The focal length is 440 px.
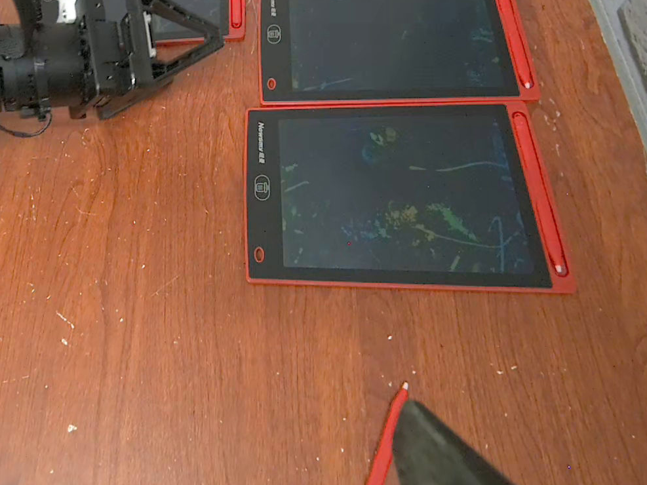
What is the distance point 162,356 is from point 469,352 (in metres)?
0.211

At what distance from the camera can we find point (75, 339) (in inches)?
11.91

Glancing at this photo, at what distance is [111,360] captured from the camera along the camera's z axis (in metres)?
0.304

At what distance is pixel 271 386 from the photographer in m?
0.323

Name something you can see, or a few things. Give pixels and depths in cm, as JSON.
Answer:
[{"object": "loose red stylus", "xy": [374, 481], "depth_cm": 31.9}]

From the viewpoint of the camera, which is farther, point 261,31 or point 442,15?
point 442,15

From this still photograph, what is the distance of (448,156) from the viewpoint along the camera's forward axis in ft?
1.288

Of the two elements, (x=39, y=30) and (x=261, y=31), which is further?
(x=261, y=31)

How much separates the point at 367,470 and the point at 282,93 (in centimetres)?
26.9

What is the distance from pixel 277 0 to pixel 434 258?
259 millimetres

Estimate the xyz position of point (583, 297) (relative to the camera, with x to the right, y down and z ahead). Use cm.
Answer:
(16.8, 3.1, 38.1)

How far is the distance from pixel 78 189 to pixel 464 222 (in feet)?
1.004

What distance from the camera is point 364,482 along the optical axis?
1.048 ft

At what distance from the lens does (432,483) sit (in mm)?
98

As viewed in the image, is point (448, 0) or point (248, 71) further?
point (448, 0)

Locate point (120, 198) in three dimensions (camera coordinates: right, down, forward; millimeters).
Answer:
(-166, -32, 336)

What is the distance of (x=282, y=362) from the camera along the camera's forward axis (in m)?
0.328

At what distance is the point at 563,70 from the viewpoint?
43.5cm
